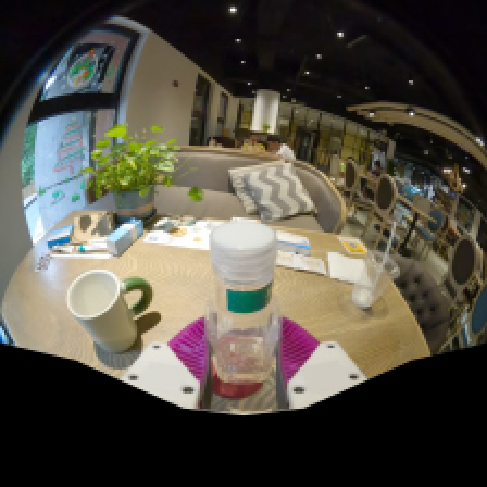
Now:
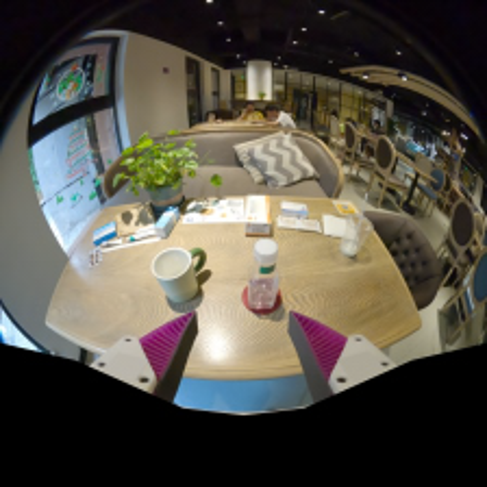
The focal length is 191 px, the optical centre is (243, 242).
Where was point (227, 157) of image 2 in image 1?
[220, 182]
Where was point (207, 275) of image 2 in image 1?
[155, 320]
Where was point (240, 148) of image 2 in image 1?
[235, 173]
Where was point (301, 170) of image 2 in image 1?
[298, 203]
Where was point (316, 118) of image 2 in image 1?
[316, 157]
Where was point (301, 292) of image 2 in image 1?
hidden
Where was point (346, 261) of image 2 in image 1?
[360, 316]
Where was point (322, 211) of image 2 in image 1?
[327, 248]
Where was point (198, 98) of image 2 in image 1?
[203, 122]
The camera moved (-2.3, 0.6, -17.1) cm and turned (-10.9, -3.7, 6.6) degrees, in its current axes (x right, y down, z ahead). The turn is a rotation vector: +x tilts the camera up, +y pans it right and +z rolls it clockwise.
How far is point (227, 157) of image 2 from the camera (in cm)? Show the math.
In image 1: (220, 182)
Lens distortion: too large to triangulate
Depth ≈ 147.1 cm
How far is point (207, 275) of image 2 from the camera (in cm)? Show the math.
In image 1: (155, 320)
Lens distortion: too large to triangulate
Depth ≈ 46.2 cm
